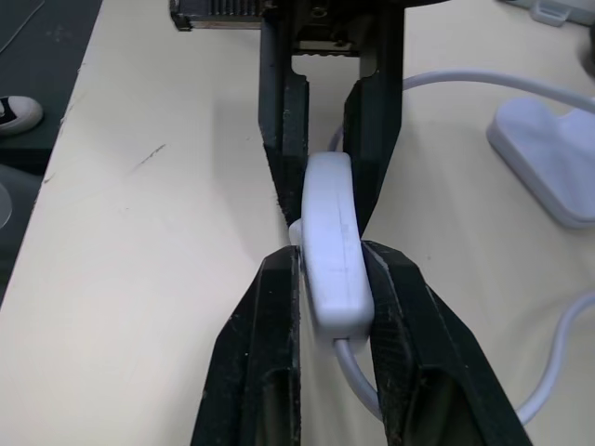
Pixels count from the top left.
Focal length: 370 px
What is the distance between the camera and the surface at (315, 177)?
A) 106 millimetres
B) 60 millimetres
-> A
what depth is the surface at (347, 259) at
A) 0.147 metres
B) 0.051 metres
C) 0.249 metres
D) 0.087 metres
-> D
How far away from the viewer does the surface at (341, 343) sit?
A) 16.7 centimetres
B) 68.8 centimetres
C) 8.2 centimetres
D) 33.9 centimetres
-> C
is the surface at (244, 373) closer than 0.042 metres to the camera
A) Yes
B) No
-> B
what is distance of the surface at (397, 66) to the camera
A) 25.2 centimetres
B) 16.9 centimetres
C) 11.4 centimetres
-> C
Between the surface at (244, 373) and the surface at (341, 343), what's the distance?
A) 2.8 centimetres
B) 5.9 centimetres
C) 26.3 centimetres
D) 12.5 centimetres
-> A
